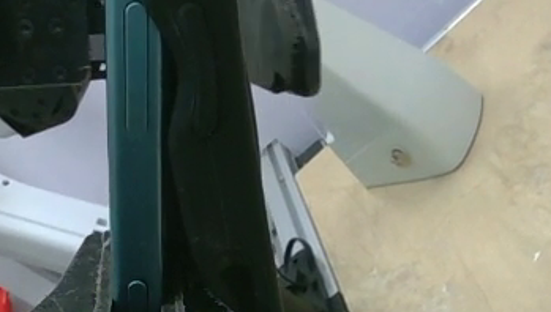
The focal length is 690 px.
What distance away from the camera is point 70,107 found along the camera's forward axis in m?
0.340

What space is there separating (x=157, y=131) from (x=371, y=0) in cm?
70.2

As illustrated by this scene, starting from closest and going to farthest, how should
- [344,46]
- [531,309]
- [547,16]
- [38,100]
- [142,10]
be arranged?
1. [142,10]
2. [38,100]
3. [531,309]
4. [344,46]
5. [547,16]

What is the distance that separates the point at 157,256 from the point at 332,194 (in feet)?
2.002

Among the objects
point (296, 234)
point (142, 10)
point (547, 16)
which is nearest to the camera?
point (142, 10)

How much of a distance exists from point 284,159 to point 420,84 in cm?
24.4

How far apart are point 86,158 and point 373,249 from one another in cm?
36.1

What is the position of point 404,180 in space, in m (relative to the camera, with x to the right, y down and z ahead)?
(0.109, 0.022, 0.630)

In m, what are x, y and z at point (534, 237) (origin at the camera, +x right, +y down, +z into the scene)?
(0.173, 0.056, 0.507)

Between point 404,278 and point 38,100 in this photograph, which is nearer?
point 38,100

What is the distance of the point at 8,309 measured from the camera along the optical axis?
1252 mm

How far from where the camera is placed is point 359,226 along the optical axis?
2.119 ft

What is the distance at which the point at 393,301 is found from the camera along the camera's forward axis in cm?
56.2

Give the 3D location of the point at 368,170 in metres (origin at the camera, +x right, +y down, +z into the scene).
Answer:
(0.079, 0.014, 0.639)

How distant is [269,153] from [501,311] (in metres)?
0.391

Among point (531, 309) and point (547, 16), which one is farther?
point (547, 16)

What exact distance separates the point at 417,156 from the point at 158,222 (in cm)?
51.8

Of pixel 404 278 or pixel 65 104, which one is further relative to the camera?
pixel 404 278

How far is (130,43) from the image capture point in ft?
0.290

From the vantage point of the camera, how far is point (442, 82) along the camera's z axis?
60.1 centimetres

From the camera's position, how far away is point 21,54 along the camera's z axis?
0.207 metres

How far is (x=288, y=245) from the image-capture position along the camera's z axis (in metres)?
0.654

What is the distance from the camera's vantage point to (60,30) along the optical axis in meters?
0.209
